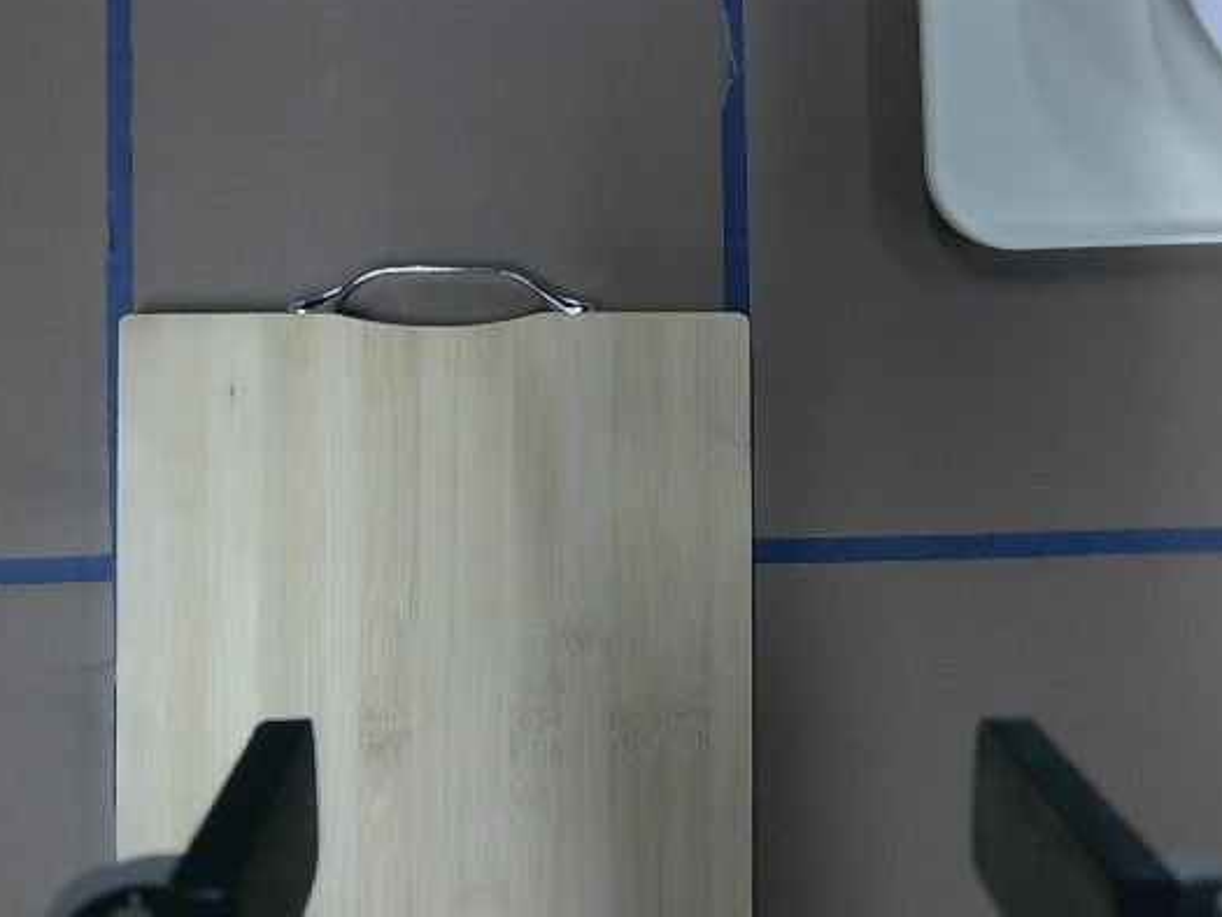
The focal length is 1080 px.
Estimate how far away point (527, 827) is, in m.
0.414
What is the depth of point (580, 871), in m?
0.415
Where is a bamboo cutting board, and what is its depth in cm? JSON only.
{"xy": [457, 545], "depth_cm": 41.4}
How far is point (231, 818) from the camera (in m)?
0.120
